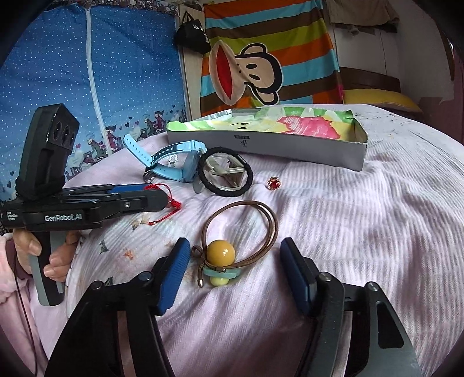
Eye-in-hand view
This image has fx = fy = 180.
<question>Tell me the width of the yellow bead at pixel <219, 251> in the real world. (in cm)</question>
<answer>approx. 1.7 cm</answer>
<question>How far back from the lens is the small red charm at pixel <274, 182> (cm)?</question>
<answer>approx. 18.3 cm</answer>
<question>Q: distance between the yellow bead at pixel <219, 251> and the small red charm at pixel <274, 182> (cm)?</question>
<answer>approx. 10.9 cm</answer>
